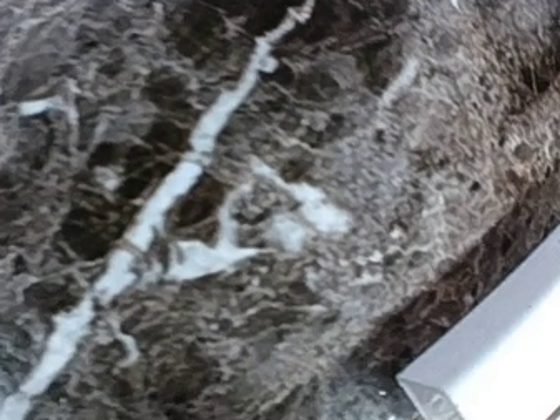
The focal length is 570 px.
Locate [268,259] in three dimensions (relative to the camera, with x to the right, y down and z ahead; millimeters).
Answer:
(-3, 11, 132)

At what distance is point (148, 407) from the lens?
0.122 m

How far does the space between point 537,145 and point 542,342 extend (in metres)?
0.063

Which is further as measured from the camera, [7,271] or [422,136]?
[422,136]

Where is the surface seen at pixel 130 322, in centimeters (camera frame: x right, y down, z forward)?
(-3.3, 2.6, 12.5)

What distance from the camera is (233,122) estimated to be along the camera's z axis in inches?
5.37

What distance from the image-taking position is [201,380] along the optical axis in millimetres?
125

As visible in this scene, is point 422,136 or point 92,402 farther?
point 422,136

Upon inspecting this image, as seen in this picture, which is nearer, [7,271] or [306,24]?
[7,271]

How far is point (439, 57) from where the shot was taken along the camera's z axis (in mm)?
149

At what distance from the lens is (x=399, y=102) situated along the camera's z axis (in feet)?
0.474

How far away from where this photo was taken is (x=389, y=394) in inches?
5.18

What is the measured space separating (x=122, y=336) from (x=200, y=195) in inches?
1.47

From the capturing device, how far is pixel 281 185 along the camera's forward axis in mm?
136

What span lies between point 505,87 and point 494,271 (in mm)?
51

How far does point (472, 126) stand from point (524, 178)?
0.020 meters

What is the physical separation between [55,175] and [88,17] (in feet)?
0.140

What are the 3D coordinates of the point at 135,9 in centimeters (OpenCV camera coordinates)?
(-3.6, -5.2, 13.7)

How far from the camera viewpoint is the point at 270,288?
0.131 m

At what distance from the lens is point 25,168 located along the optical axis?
12.6cm
